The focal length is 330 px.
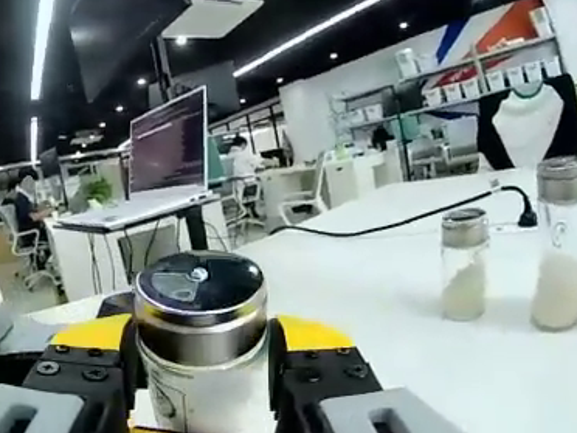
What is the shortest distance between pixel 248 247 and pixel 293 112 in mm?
5488

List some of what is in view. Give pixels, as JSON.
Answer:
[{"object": "black cable", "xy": [413, 219]}]

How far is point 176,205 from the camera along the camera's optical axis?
1.999 feet

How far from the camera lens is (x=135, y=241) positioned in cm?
203.0

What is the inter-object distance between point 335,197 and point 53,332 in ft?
11.433

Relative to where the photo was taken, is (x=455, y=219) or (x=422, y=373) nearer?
(x=422, y=373)

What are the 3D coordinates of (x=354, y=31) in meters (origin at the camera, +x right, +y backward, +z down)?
(1.255, -4.752, -2.942)

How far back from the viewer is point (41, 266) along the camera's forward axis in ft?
10.146

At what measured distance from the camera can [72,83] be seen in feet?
12.727

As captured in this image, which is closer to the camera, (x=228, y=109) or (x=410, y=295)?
(x=410, y=295)

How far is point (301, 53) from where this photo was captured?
510.0 cm

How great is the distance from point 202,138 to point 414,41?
537.3 cm

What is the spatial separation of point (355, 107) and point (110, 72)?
5.230 metres

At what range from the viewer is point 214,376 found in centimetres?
9.4

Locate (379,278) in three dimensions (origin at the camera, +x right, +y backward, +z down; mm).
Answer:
(117, -399, 79)

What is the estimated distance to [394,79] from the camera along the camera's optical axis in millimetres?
4962

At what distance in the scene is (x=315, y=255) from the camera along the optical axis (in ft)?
1.794

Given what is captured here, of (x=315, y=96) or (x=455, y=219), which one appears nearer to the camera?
(x=455, y=219)
